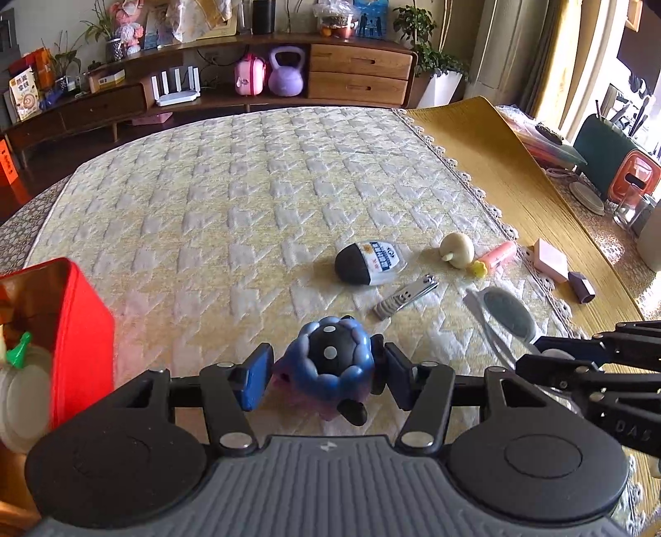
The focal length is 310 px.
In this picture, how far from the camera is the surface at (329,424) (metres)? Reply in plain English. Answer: Seen from the camera, the surface at (329,424) lies at a depth of 0.162 metres.
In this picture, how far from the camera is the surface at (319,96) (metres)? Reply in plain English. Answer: Seen from the camera, the surface at (319,96) lies at a depth of 1.330 metres.
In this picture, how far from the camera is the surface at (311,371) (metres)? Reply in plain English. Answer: Seen from the camera, the surface at (311,371) lies at a depth of 0.128 metres.
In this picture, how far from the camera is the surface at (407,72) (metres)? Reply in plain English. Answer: Seen from the camera, the surface at (407,72) lies at a depth of 1.250 metres.
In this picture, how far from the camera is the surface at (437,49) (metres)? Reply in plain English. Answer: Seen from the camera, the surface at (437,49) lies at a depth of 1.239 metres.
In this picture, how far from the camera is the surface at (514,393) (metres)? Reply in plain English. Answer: Seen from the camera, the surface at (514,393) lies at a depth of 0.074 metres.
